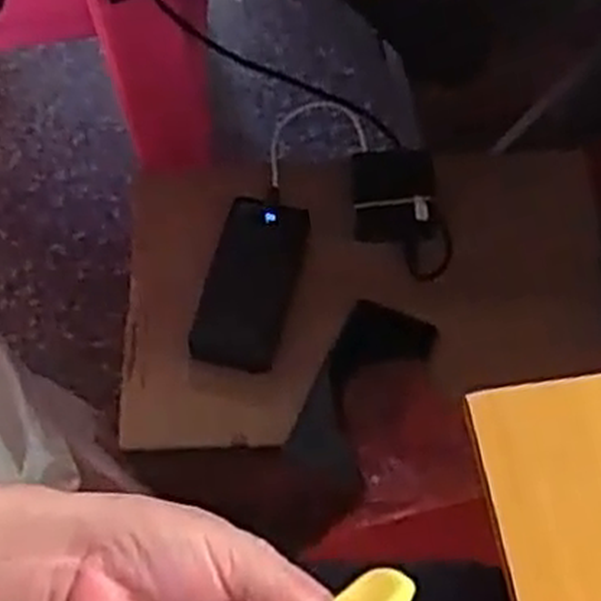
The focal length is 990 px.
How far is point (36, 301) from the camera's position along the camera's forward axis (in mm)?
1095

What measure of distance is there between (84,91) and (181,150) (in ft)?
0.757

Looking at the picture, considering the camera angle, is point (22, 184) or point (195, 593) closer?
point (195, 593)

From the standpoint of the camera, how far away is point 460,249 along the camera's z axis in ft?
2.862

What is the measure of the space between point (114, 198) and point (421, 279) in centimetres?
42.9

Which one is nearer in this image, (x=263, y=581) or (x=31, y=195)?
(x=263, y=581)

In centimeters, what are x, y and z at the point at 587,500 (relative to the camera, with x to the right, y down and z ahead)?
(13.7, 9.6, 48.5)

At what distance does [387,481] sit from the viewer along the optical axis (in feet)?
2.471

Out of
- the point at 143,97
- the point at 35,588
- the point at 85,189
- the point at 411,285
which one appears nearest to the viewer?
the point at 35,588

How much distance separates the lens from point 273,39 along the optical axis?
1.168 metres

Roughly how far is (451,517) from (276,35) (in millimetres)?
646

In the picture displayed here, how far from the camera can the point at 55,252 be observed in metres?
1.126

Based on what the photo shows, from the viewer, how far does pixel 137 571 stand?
1.292 feet

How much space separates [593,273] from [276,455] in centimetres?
30.9

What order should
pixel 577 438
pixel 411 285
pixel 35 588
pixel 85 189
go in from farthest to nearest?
pixel 85 189 > pixel 411 285 > pixel 577 438 > pixel 35 588

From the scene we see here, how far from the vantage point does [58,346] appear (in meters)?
1.064

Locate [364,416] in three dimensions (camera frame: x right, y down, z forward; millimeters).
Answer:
(52, 96, 821)

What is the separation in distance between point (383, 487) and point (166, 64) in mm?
473

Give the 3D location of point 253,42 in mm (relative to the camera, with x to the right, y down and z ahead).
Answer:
(-57, -310, 1186)

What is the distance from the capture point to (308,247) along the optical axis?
884mm

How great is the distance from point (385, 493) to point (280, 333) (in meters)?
0.176

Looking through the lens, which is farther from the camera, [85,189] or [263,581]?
[85,189]

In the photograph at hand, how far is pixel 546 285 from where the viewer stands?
2.802 feet
